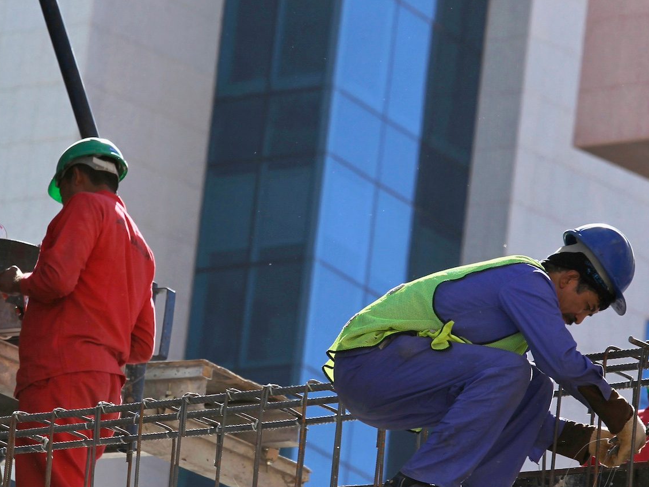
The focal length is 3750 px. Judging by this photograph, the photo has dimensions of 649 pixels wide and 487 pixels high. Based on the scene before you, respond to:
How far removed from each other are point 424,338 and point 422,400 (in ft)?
0.79

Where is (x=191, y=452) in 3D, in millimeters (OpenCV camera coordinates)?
(-883, 1388, 24834)

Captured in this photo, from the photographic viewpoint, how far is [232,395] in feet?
52.4

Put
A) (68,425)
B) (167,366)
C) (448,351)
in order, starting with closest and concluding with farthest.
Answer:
(448,351), (68,425), (167,366)

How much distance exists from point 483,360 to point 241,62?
60.6 metres

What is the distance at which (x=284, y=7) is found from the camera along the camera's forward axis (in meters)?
73.0

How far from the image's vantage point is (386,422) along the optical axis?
14637 millimetres

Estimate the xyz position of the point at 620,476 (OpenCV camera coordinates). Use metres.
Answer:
(1.19, 0.94, 15.11)

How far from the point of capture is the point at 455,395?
46.5ft

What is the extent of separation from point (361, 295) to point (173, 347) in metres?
3.73

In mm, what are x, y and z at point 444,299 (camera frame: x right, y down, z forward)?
(459, 215, 14347)

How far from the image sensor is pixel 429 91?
76002 mm

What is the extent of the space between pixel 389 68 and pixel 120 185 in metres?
6.21

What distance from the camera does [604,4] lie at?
55.2m

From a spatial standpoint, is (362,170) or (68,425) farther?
(362,170)

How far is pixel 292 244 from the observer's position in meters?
69.9

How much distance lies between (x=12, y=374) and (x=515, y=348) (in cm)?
1016

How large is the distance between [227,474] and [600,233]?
1021 centimetres

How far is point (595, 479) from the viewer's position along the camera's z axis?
1494 cm

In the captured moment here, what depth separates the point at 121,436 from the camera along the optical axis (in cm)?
1689

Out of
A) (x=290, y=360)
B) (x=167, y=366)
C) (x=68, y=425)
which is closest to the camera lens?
(x=68, y=425)

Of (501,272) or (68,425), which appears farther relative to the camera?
(68,425)

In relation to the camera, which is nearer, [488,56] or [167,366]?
[167,366]
